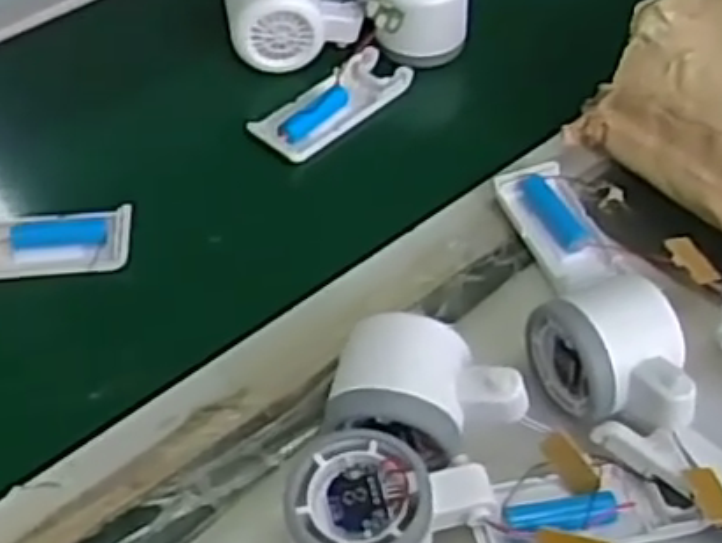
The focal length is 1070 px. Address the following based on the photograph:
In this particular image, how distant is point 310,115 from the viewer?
0.640m

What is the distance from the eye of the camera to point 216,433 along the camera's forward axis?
19.73 inches

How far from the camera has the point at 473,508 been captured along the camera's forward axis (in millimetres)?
438

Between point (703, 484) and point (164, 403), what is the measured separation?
24.9 cm

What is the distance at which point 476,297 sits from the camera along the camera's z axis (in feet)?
1.775

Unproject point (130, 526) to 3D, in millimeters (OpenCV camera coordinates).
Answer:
(-99, 110, 471)

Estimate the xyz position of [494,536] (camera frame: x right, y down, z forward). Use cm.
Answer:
(5.5, 11.0, 44.1)

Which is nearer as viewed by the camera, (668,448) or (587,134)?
(668,448)

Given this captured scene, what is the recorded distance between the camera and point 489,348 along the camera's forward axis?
1.764 feet

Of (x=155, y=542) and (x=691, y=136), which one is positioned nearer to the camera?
(x=155, y=542)

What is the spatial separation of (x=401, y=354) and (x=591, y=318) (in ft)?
0.276

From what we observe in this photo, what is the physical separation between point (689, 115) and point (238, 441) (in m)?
0.285

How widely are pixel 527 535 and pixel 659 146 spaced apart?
0.780ft

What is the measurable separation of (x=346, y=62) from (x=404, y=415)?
296 mm

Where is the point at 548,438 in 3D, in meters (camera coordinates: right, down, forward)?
(0.082, 0.073, 0.463)

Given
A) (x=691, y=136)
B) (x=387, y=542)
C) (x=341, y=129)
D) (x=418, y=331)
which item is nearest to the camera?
(x=387, y=542)

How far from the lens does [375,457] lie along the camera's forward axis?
0.432m

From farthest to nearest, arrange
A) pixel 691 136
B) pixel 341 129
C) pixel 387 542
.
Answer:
pixel 341 129 > pixel 691 136 > pixel 387 542

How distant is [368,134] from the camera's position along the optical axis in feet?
2.141

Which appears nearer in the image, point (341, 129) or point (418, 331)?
point (418, 331)

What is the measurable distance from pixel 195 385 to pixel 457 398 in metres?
0.138

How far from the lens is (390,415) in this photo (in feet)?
1.477

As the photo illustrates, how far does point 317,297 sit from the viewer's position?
553 mm
